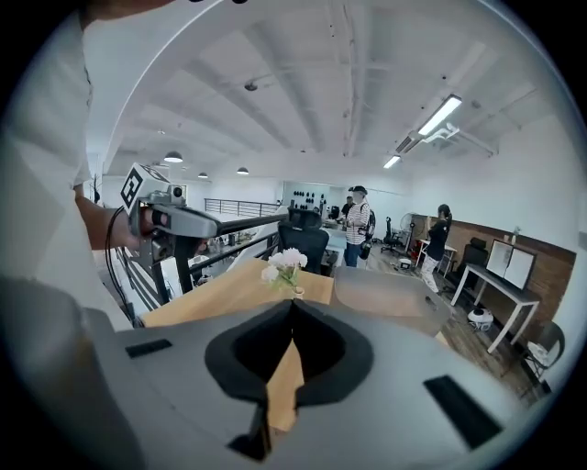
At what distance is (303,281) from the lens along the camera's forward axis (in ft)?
2.643

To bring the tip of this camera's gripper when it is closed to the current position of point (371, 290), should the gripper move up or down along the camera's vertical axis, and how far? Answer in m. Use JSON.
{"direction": "down", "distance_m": 0.183}

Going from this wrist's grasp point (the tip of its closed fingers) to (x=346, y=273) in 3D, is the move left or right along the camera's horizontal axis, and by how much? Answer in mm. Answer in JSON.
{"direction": "right", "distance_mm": 214}

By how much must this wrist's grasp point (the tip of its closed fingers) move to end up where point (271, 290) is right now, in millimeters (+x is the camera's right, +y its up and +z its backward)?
(-106, -250, -580)

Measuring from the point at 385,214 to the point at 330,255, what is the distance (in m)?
4.587

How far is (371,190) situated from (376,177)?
55.5cm

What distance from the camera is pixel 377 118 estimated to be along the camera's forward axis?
7.812ft

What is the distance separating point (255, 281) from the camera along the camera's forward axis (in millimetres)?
749

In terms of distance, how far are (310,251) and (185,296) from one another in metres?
1.018

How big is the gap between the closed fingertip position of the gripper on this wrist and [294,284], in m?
0.411

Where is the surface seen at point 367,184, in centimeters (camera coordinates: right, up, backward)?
(288.6, 183.9, -483.1)

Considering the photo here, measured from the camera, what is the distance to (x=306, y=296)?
665 millimetres

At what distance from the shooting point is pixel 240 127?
379.6 cm

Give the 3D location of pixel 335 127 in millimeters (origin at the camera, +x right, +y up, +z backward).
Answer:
(1234, 3060, -3362)

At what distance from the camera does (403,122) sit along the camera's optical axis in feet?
6.939

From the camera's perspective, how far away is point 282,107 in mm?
2863

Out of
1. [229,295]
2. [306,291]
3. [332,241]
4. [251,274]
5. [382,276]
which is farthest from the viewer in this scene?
[332,241]

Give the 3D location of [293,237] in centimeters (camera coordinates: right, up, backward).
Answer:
(0.3, -4.5, -129.4)

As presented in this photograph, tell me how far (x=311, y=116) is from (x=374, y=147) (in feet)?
7.759

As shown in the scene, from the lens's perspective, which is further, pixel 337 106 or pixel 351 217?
pixel 337 106

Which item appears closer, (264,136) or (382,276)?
(382,276)

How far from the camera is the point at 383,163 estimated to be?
14.572ft

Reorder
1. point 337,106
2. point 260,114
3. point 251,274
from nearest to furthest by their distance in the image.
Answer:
point 251,274, point 337,106, point 260,114

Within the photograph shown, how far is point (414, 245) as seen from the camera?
3.634 meters

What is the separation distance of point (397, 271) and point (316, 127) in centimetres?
451.5

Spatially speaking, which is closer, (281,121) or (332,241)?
(332,241)

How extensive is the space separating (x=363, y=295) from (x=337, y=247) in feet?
3.736
